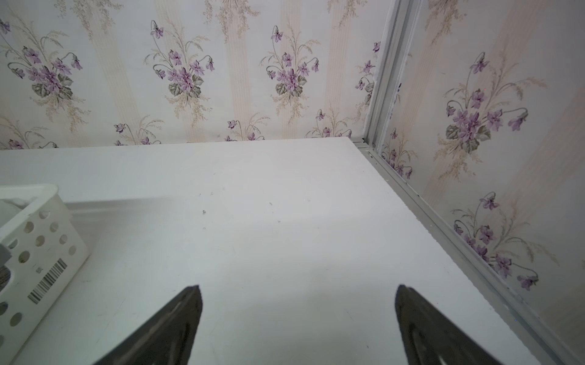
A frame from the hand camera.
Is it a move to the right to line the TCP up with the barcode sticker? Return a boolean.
false
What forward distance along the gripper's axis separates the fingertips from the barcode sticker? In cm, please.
Approximately 6.8cm.
